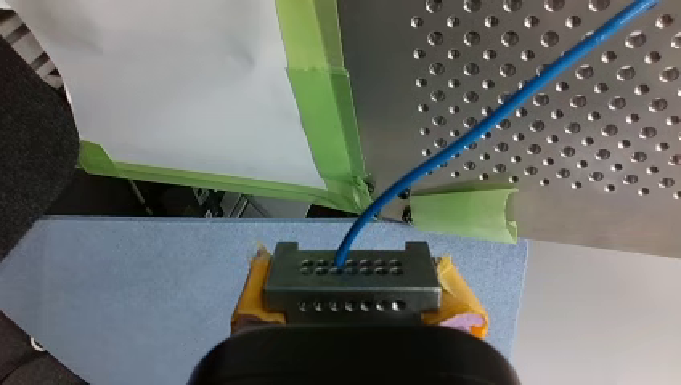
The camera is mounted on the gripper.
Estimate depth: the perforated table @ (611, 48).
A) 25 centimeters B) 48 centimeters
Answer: A
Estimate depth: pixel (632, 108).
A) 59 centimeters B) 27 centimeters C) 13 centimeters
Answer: B
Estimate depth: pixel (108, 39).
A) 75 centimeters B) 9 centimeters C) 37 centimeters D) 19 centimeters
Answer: C
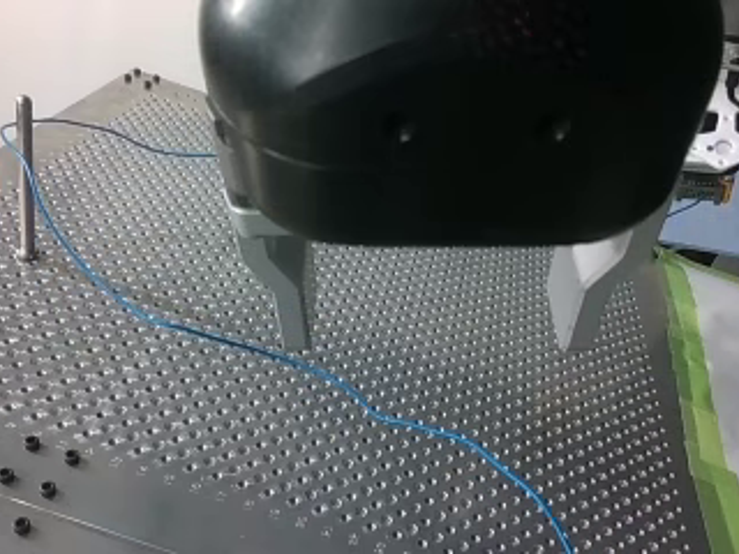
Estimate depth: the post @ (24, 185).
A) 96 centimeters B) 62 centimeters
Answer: B
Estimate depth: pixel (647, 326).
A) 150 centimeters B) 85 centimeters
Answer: B
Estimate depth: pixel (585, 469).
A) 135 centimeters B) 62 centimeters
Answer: B
